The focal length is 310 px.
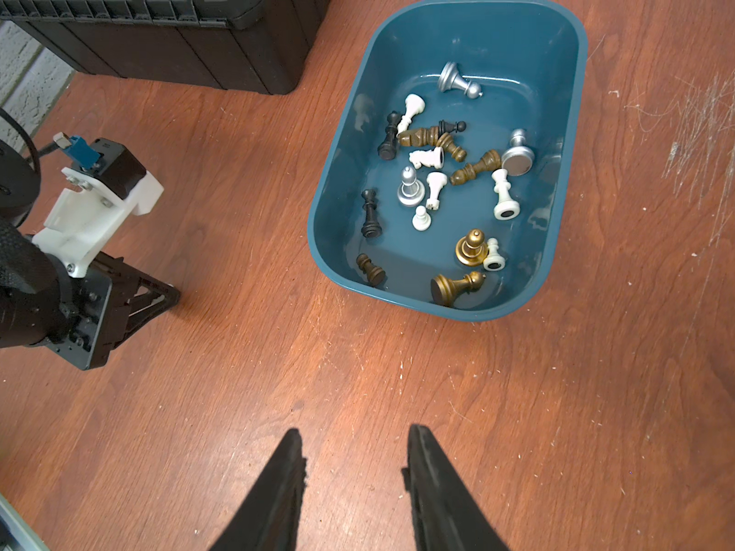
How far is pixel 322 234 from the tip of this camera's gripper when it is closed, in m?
0.17

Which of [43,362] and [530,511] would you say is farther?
[43,362]

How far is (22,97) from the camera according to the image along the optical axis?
0.48 meters

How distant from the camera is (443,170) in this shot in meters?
0.29

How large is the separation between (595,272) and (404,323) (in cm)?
15.1

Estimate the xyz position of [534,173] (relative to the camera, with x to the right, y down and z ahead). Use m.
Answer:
(0.138, -0.079, 0.257)

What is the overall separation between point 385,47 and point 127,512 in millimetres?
448

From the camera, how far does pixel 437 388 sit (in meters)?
0.24

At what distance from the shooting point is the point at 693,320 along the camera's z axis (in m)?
0.22

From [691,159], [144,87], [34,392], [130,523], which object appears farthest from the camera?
[144,87]

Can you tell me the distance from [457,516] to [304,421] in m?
0.22

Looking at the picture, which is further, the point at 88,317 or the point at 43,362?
the point at 43,362

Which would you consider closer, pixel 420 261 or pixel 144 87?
pixel 420 261

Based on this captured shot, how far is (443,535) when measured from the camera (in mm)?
64

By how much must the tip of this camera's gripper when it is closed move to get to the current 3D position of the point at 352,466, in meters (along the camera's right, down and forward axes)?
(-0.011, 0.088, 0.144)

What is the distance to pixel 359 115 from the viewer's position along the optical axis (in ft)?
0.87

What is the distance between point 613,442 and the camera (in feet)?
0.69

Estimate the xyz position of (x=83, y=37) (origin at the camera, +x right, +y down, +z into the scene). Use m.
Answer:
(-0.347, -0.272, 0.368)

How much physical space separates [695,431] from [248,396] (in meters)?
0.32

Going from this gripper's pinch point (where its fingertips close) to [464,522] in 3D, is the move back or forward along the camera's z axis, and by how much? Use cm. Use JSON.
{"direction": "back", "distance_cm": 3.4}

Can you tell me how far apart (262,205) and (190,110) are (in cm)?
18.5

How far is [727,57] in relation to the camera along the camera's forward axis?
0.857ft

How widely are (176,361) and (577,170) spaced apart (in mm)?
398

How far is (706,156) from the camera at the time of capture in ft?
0.80

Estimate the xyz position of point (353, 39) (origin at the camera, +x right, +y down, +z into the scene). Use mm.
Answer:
(-17, -260, 361)

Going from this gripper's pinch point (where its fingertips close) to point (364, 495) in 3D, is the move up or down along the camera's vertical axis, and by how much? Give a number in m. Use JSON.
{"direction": "down", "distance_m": 0.104}

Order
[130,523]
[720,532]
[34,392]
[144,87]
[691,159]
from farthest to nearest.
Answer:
[144,87], [34,392], [130,523], [691,159], [720,532]
